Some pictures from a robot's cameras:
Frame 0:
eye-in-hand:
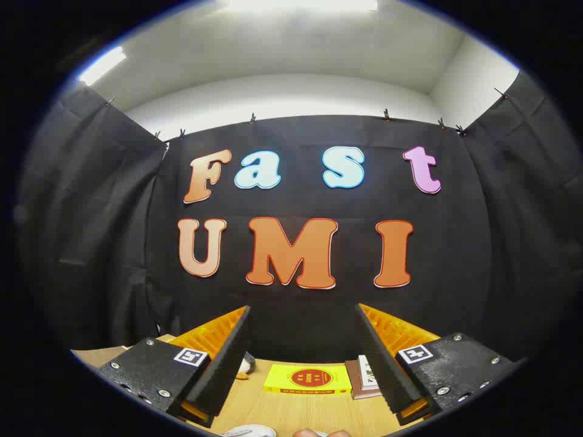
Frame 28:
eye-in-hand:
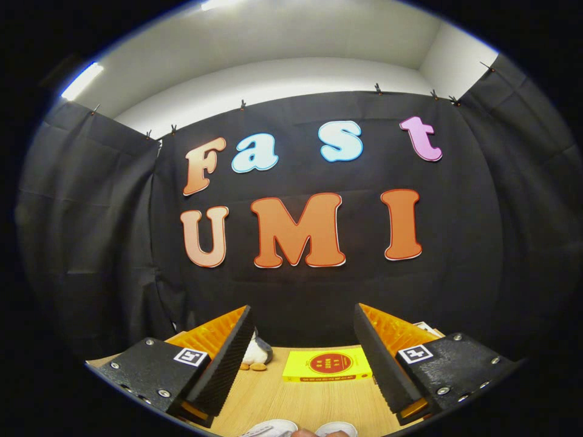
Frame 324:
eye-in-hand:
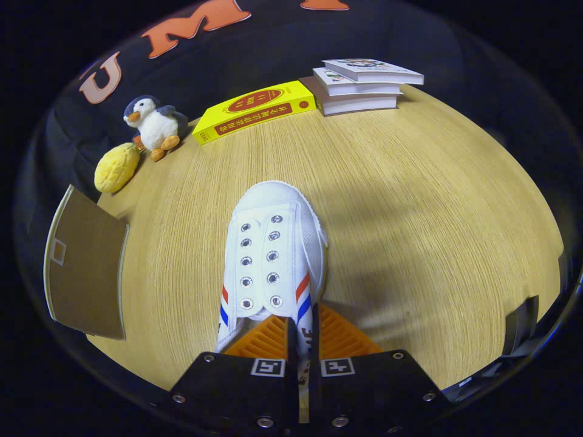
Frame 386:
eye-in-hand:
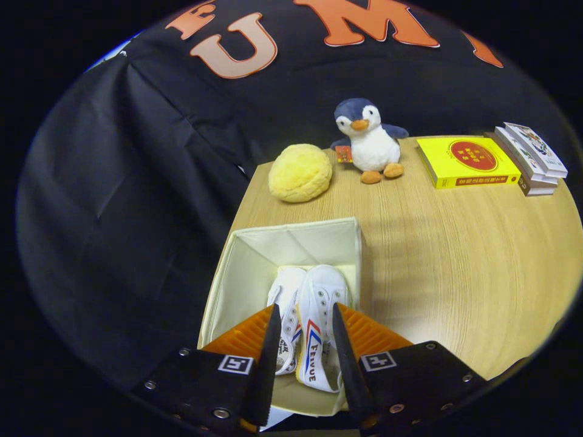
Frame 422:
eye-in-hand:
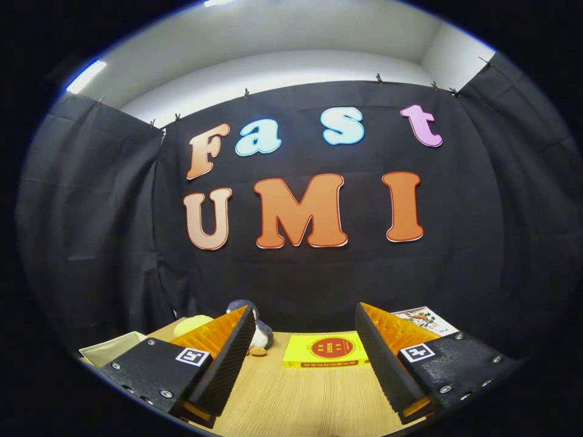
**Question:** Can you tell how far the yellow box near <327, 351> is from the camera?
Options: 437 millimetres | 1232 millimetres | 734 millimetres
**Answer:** 437 millimetres

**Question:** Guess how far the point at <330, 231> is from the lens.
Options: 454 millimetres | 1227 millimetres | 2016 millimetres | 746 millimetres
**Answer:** 746 millimetres

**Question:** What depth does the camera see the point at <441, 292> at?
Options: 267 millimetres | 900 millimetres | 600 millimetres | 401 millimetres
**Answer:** 600 millimetres

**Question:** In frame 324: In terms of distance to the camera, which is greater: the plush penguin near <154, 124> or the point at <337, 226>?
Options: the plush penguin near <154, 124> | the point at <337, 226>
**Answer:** the plush penguin near <154, 124>

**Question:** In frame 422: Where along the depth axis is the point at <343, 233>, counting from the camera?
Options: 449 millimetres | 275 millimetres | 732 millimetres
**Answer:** 732 millimetres

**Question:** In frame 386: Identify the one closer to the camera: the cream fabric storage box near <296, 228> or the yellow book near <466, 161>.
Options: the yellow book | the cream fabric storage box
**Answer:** the cream fabric storage box

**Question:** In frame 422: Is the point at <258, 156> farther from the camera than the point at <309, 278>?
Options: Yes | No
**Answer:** Yes

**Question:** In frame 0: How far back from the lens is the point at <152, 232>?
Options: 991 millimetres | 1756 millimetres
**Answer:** 991 millimetres

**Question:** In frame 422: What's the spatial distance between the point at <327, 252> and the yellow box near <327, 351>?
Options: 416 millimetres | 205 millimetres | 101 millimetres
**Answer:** 416 millimetres

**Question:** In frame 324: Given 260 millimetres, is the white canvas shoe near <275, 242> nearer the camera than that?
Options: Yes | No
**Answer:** Yes

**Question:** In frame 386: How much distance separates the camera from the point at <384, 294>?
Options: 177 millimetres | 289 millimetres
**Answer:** 289 millimetres

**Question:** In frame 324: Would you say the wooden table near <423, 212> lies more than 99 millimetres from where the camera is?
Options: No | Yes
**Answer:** Yes

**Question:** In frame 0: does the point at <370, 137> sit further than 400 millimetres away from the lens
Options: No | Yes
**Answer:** Yes

